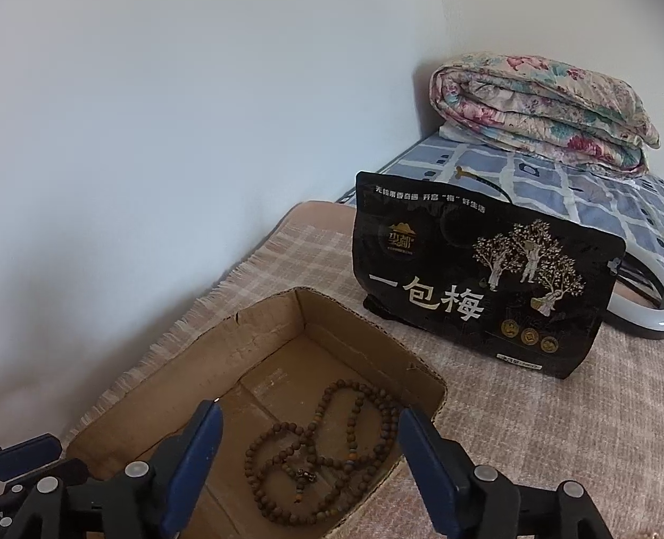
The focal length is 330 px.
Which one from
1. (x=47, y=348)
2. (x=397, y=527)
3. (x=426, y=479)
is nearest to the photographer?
(x=426, y=479)

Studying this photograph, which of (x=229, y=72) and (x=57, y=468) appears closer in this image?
(x=57, y=468)

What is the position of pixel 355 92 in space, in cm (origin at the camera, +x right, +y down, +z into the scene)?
(5.5, -37.5, 61.8)

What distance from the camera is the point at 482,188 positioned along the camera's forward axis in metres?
0.618

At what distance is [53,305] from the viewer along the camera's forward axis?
0.237 metres

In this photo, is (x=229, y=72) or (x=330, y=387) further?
(x=229, y=72)

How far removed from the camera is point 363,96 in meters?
0.648

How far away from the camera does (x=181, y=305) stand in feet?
1.255

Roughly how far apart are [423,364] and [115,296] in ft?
1.031

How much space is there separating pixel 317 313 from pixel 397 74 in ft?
2.546

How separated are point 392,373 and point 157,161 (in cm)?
32.2

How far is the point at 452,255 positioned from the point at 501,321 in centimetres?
7.2

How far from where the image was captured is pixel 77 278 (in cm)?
25.9

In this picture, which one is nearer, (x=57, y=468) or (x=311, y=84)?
(x=57, y=468)

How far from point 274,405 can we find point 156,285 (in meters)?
0.210

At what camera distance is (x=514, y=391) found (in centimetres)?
24.1

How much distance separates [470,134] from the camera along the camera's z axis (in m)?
0.883

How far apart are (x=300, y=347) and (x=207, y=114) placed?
0.982 ft

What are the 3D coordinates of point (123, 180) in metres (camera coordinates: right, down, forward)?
(-0.213, -0.102, 0.285)

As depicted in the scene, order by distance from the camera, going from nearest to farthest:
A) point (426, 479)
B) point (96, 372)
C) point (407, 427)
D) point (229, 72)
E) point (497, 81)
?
point (426, 479) < point (407, 427) < point (96, 372) < point (229, 72) < point (497, 81)

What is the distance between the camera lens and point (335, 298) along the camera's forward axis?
366 millimetres

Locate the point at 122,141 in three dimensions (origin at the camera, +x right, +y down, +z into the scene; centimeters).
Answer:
(-21.0, -14.3, 27.0)

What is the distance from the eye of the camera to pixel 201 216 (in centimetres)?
38.5
